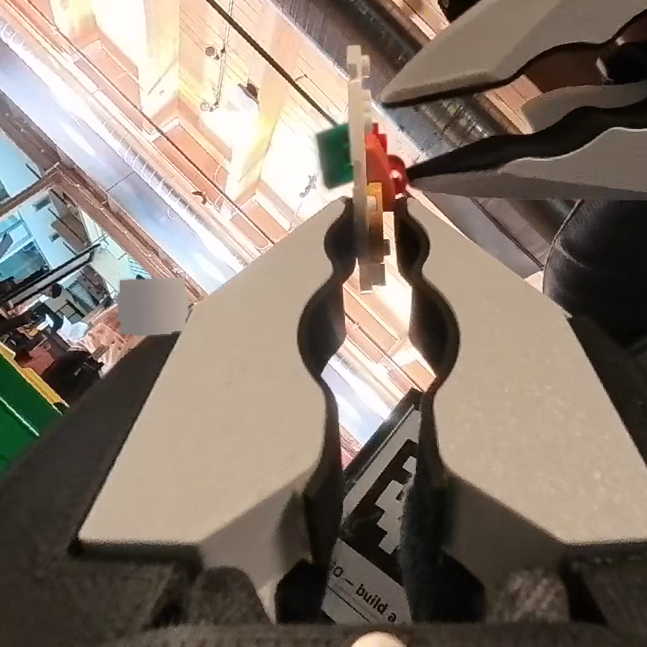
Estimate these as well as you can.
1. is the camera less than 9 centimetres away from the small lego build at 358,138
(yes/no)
No.
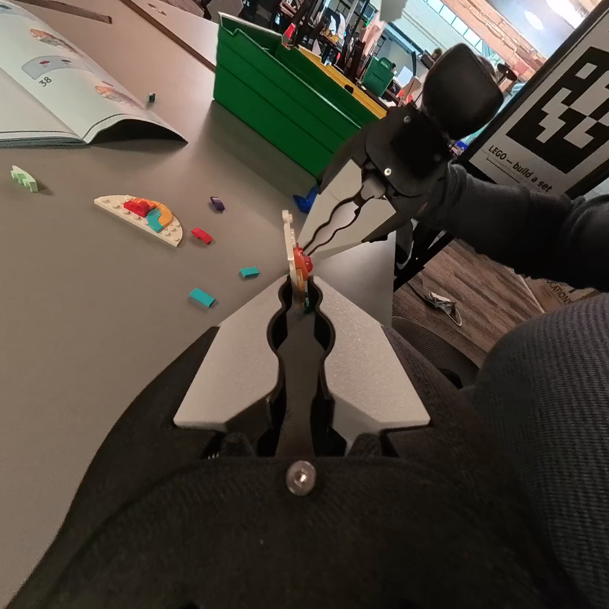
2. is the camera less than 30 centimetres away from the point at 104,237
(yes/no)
Yes.
